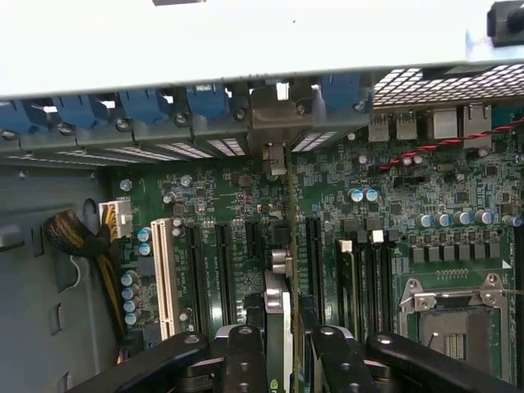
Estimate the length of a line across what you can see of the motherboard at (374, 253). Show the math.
Actual size ≈ 27.4 cm
Endpoints: (121, 247), (515, 257)
Size in the image = sqrt((515 - 121)^2 + (257 - 247)^2) = 394 px
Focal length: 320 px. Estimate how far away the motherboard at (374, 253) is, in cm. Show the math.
Depth = focal length * actual size / size in the image = 320 * 27.4 / 394 = 22.3 cm
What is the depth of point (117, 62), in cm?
6.9
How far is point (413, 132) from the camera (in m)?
0.201
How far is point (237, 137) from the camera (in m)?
0.126
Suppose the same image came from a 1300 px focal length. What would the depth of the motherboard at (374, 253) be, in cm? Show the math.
Depth = focal length * actual size / size in the image = 1300 * 27.4 / 394 = 90.4 cm
